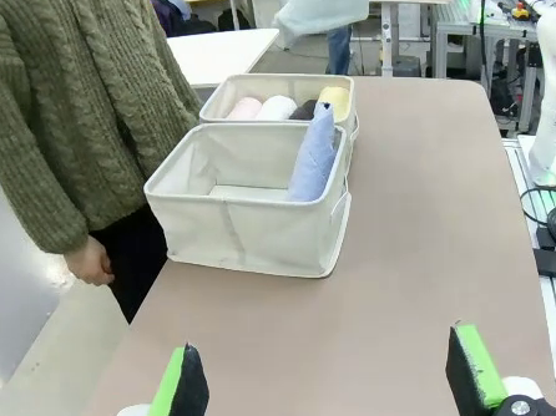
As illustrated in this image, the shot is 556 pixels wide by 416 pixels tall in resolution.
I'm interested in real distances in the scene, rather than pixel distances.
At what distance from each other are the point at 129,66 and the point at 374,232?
0.496m

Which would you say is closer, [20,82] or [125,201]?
[20,82]

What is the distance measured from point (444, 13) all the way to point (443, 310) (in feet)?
8.126

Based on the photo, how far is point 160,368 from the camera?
569 millimetres

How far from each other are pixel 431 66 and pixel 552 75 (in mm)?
2520

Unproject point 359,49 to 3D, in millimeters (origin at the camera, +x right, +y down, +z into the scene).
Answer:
(812, -1585, 4270)

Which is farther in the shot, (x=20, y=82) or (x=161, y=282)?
(x=161, y=282)

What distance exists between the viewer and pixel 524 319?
1.808 feet

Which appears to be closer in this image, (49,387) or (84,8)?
(84,8)

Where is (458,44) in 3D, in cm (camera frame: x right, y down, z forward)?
(149.8, -137.0, 339.6)

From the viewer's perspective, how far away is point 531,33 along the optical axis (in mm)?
2135

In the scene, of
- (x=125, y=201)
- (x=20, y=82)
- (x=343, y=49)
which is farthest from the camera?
(x=343, y=49)

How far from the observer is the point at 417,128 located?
978 mm

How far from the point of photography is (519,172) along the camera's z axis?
3.459 feet

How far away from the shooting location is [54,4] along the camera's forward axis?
570 millimetres

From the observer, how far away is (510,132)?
8.451ft

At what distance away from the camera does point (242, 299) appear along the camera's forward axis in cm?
65.2

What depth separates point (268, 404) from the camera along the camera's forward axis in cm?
51.5

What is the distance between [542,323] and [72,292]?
1.984 metres

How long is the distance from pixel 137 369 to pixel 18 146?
1.168 ft

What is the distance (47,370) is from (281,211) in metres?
1.531

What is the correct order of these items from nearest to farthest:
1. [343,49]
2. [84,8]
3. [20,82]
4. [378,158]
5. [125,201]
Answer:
[20,82] < [84,8] < [125,201] < [378,158] < [343,49]

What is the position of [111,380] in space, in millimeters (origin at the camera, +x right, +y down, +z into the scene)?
(-228, 235, 558)
